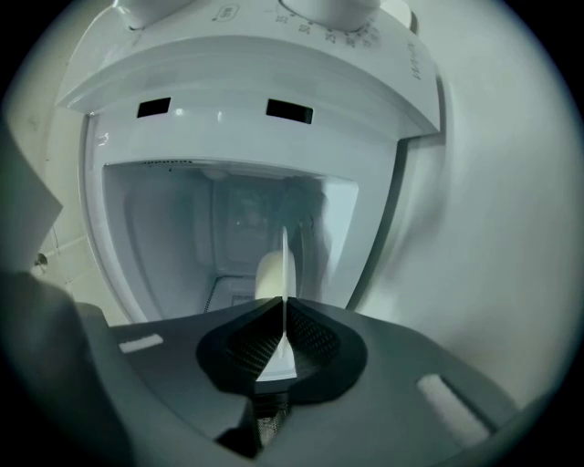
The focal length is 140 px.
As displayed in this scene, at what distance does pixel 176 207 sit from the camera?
0.191 m

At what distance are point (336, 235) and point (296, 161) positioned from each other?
68 millimetres

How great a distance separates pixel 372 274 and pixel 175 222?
291 mm

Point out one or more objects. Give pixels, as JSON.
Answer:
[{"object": "plate", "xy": [285, 258]}, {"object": "microwave", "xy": [246, 82]}]

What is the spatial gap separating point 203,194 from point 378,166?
32.3 centimetres

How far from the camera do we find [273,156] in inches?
2.73

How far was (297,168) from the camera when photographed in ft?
0.246

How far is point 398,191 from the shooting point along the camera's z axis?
101 millimetres

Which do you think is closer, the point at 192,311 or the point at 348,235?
the point at 348,235

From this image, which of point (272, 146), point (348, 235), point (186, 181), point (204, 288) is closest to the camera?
point (272, 146)

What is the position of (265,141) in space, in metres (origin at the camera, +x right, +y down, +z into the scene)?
(-0.014, -0.048, 0.065)

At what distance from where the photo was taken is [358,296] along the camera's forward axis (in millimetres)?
139

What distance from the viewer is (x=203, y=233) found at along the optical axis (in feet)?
0.981

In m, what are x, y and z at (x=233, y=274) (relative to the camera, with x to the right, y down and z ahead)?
(-0.170, 0.126, 0.378)

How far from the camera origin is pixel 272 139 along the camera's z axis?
0.065 metres

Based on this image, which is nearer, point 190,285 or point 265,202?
point 190,285

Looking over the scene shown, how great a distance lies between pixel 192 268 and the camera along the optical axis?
25.4 cm

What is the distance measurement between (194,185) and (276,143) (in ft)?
0.846
